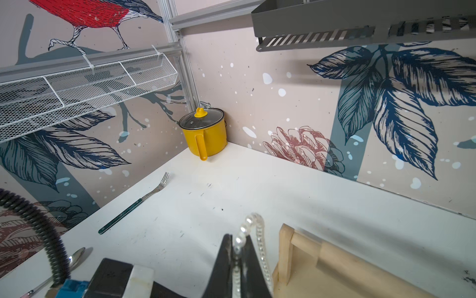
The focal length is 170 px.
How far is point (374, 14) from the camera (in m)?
0.21
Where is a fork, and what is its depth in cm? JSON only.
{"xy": [162, 183], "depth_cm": 54.3}
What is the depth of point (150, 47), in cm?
52.6
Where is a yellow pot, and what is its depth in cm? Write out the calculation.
Pixel: (202, 124)
Endpoints: (197, 109), (216, 153)
Span in pixels = √((216 − 197)² + (153 − 109)²) = 48 px
Physical span ≈ 16.7 cm
Depth = focal length × physical span / span in pixels = 170 × 16.7 / 48 = 59.1 cm
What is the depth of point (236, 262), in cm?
8.1
